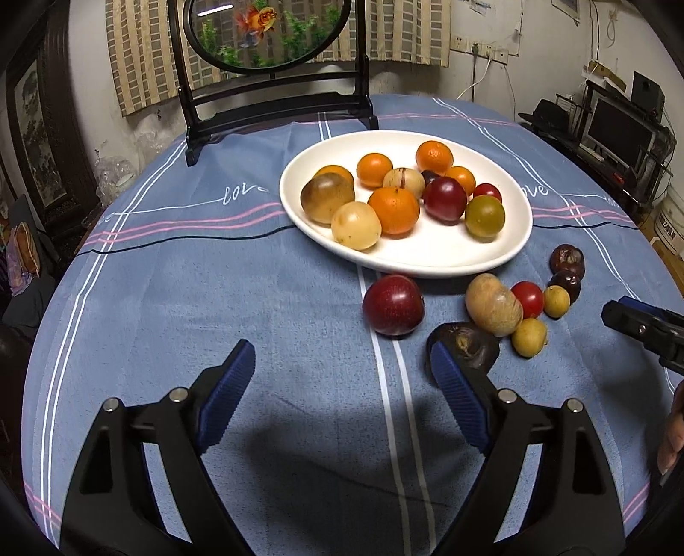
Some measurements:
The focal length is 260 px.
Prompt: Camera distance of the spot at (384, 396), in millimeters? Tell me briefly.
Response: The spot at (384, 396) is at a depth of 141 millimeters.

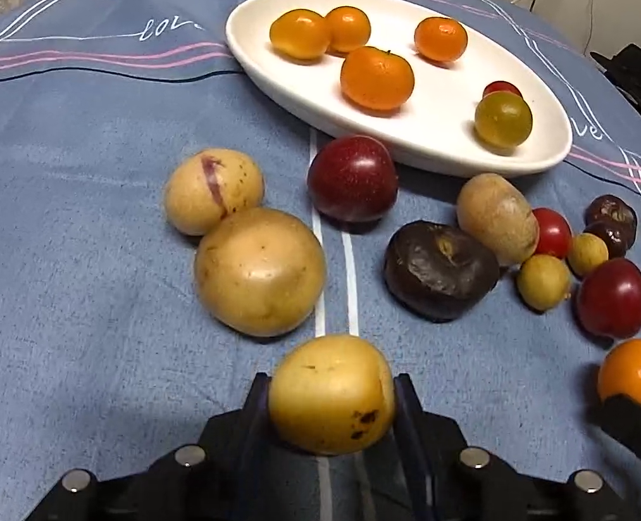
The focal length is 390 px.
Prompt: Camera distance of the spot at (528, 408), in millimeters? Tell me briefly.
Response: The spot at (528, 408) is at a depth of 134 millimeters.

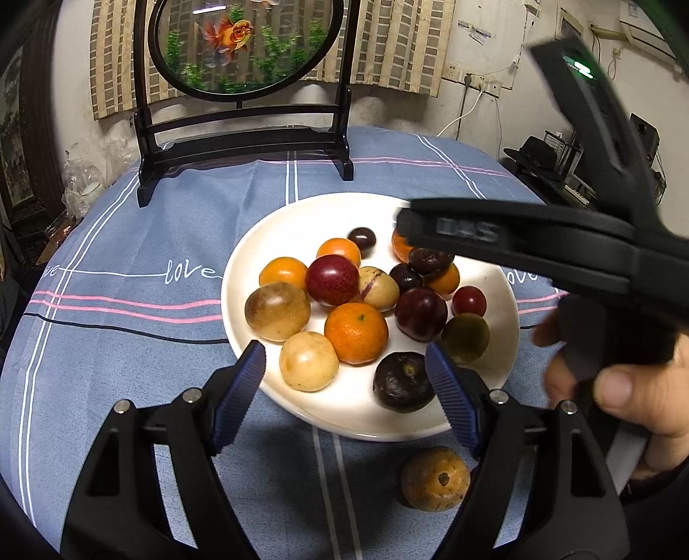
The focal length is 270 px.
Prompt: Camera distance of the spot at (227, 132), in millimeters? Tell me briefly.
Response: The spot at (227, 132) is at a depth of 368 millimeters.

